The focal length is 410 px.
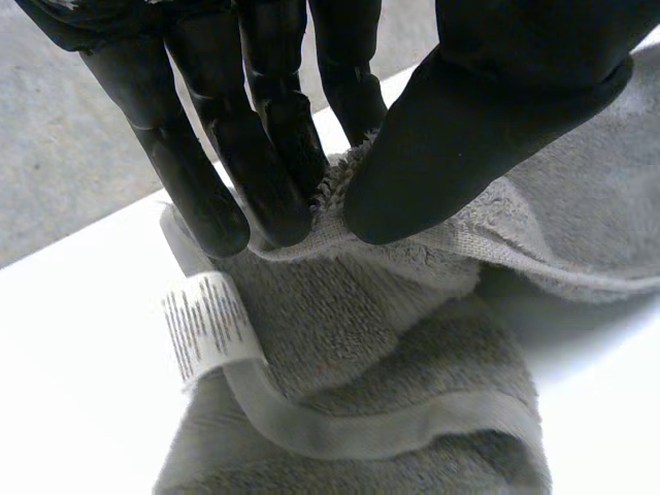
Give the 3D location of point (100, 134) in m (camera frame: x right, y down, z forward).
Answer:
(-0.327, -0.165, 0.571)

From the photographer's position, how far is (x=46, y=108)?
0.53 metres

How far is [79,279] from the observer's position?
440mm

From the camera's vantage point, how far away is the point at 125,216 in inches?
22.68

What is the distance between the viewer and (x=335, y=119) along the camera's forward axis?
662 mm

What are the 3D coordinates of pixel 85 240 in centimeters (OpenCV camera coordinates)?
(-32.9, -1.4, 53.8)

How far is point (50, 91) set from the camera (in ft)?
1.72

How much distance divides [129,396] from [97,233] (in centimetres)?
32.6

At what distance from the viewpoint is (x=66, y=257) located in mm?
508

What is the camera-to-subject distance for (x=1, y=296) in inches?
18.21

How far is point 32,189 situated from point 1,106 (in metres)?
0.11

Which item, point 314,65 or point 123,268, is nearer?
point 123,268

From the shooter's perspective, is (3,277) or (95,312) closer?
(95,312)

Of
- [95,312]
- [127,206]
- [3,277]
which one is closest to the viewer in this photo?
[95,312]

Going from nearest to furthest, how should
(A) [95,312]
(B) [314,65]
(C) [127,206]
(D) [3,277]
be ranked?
(A) [95,312], (D) [3,277], (C) [127,206], (B) [314,65]

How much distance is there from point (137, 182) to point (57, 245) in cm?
14.2

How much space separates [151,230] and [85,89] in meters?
0.23

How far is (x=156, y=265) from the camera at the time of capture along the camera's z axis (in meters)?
0.42

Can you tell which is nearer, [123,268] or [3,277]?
[123,268]

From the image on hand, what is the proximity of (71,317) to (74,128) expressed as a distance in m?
0.31

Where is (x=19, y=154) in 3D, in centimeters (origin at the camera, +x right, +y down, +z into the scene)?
(-40.9, -12.7, 52.6)

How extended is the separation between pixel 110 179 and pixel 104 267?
0.21m

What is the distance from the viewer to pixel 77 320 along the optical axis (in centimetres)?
37.6
